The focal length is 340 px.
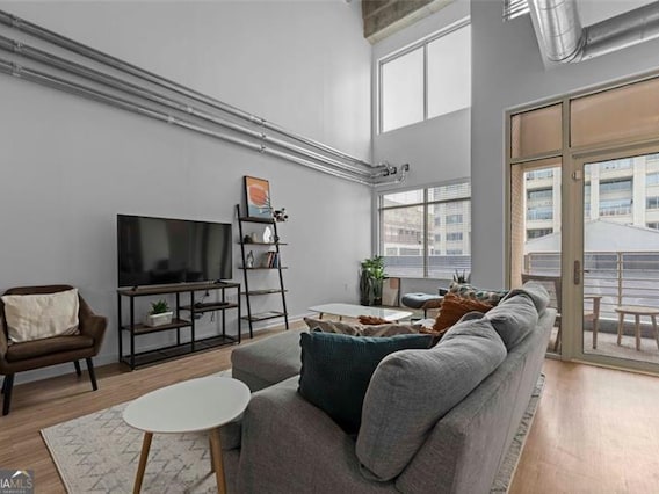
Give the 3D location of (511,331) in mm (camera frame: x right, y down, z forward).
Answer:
(805, 373, 1513)

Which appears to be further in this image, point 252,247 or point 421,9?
point 421,9

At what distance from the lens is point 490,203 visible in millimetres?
4307

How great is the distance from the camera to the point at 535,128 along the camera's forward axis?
13.2 feet

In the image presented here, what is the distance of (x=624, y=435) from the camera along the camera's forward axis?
2190 millimetres

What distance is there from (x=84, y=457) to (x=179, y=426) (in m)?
1.19

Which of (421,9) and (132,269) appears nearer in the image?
(132,269)

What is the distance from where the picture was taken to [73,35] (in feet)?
10.9

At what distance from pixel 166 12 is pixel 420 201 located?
4.98 metres

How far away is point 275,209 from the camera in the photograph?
5.27 m

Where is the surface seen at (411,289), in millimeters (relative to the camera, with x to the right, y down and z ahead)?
(1627, 842, 6795)

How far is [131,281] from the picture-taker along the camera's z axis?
3491mm

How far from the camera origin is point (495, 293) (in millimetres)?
2988

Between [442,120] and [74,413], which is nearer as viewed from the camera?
[74,413]

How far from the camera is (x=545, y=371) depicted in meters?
3.36

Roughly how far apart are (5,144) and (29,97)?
0.48 meters

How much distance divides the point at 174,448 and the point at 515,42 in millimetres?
5260

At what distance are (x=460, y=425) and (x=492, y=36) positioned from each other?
4.88 m

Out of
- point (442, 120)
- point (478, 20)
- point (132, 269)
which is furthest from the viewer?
point (442, 120)

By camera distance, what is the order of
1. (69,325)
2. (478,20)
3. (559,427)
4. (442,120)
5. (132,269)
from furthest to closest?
(442,120)
(478,20)
(132,269)
(69,325)
(559,427)

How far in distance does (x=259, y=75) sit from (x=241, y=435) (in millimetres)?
4909

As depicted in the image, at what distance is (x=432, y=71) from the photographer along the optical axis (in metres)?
6.66

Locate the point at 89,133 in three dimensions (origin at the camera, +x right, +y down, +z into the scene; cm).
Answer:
(-239, -113, 345)
